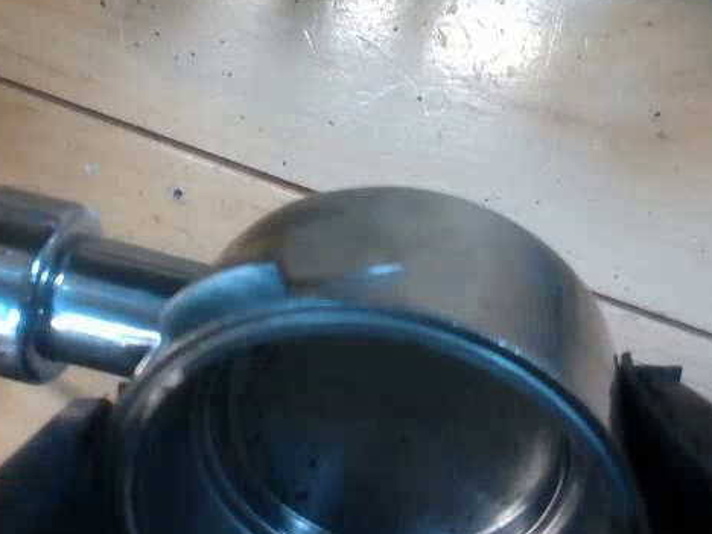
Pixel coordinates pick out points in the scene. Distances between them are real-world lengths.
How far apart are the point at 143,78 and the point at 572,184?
0.139 metres

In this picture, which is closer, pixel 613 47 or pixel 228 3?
pixel 613 47

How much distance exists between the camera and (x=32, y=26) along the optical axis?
1.003ft

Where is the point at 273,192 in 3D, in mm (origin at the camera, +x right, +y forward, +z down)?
(-26, 293, -24)

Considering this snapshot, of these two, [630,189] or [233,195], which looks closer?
[630,189]

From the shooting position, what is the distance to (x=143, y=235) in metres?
0.322

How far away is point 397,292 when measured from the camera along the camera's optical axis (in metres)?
0.090

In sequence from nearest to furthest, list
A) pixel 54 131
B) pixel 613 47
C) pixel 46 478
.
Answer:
pixel 46 478, pixel 613 47, pixel 54 131

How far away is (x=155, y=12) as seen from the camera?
28.4cm

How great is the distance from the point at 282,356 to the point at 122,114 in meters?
0.206

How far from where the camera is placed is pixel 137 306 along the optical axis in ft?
0.407

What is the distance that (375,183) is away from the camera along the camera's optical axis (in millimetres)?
276

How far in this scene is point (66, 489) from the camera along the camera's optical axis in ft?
0.288

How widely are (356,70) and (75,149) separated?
0.112 meters

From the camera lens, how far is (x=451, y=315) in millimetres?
89

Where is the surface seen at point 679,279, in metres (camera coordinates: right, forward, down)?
(0.087, 0.250, 0.003)

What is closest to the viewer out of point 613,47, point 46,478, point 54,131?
point 46,478

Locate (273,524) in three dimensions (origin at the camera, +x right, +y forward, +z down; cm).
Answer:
(-1.1, 12.5, 3.4)

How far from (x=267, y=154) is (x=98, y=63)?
0.211ft

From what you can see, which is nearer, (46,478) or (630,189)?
(46,478)

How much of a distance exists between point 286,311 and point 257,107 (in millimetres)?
203

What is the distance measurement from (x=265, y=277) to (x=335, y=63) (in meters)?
0.182

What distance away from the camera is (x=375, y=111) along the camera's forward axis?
0.876 ft
